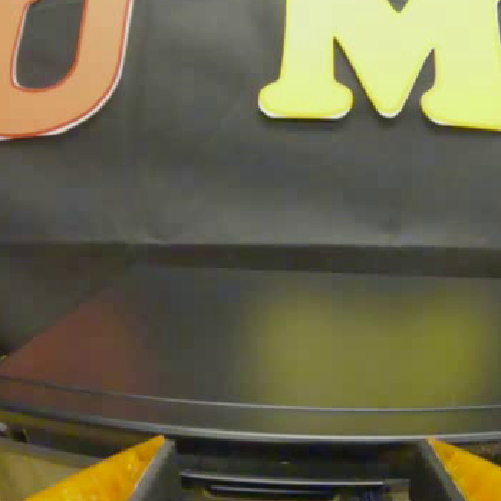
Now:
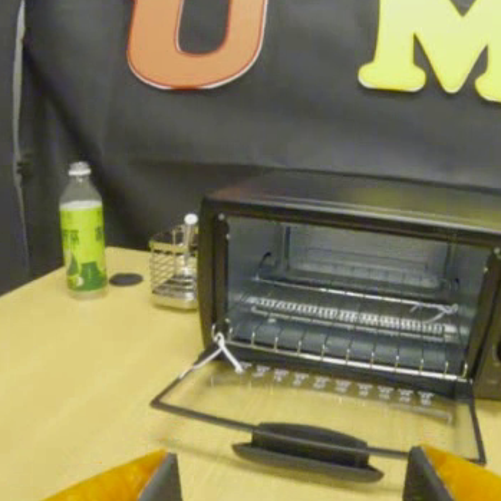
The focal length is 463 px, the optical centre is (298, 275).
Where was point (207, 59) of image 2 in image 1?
[52, 93]
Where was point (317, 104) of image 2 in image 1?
[204, 146]
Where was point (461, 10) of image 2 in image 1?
[395, 4]
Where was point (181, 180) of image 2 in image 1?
[31, 269]
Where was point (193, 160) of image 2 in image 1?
[41, 239]
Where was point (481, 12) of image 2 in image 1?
[422, 6]
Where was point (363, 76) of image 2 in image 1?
[267, 102]
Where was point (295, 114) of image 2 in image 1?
[167, 162]
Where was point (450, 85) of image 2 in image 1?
[386, 106]
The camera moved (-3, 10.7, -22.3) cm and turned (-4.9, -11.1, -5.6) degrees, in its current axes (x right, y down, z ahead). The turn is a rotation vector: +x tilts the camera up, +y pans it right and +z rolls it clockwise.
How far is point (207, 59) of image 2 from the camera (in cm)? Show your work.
Same point in image 1: (52, 93)
Lens distortion: too large to triangulate
Estimated depth ≈ 73.4 cm
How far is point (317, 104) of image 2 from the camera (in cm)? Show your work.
Same point in image 1: (204, 146)
Lens distortion: too large to triangulate
Estimated depth ≈ 73.0 cm
